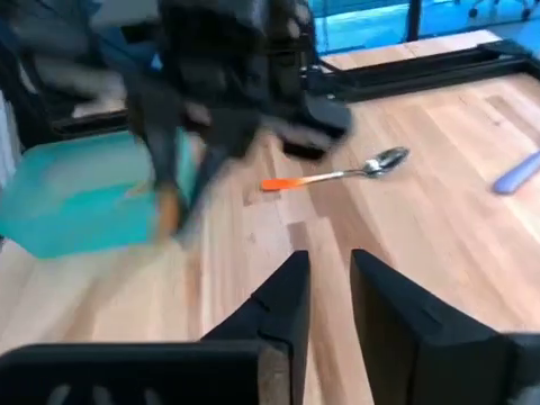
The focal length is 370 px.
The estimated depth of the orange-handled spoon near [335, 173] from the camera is 42.4 centimetres.
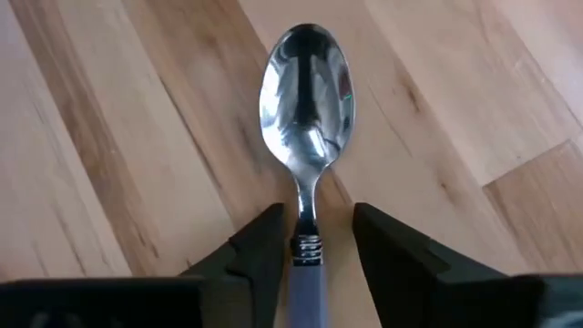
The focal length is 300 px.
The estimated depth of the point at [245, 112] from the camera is 11.4 centimetres.
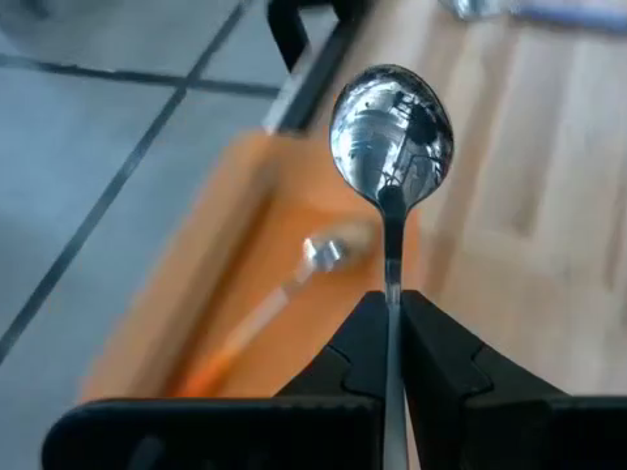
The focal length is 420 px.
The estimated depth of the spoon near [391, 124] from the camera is 10.7 centimetres.
